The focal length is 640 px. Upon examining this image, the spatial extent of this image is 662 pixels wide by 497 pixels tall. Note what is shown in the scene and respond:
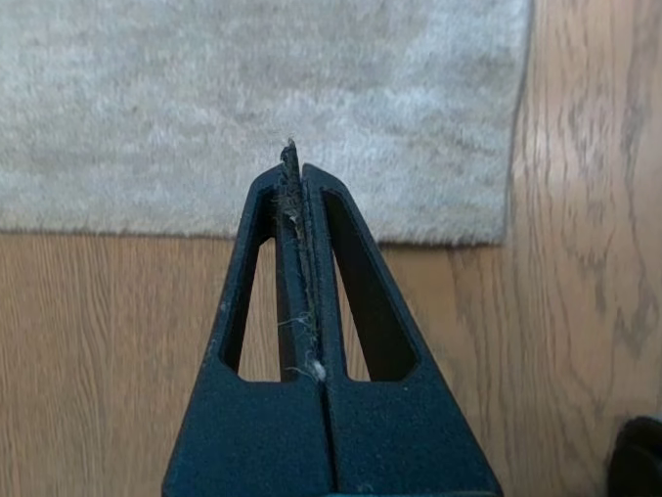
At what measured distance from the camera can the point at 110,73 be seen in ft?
1.773

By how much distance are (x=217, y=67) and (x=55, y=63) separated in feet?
0.484

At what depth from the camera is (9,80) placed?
20.96 inches

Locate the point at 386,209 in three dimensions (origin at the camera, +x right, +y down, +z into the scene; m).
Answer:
(0.045, -0.033, 0.557)

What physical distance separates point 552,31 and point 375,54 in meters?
0.160

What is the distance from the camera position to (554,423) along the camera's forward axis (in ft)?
2.050

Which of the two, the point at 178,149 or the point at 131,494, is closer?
the point at 178,149

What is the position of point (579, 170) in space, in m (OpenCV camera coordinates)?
(0.219, -0.070, 0.599)

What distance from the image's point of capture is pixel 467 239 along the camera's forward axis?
573 millimetres

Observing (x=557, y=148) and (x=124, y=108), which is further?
(x=557, y=148)

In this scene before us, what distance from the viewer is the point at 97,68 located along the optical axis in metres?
0.539

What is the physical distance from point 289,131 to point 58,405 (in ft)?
1.111

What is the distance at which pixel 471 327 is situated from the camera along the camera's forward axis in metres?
0.607

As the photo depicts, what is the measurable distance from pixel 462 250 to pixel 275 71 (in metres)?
0.234

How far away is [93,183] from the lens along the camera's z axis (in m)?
0.550

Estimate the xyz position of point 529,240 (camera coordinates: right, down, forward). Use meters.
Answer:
(0.176, -0.008, 0.603)

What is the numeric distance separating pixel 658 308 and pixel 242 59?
439 mm

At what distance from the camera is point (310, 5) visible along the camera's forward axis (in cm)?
55.0

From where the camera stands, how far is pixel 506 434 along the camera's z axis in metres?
0.622

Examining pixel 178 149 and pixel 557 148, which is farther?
pixel 557 148

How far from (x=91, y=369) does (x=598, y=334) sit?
47.1 centimetres
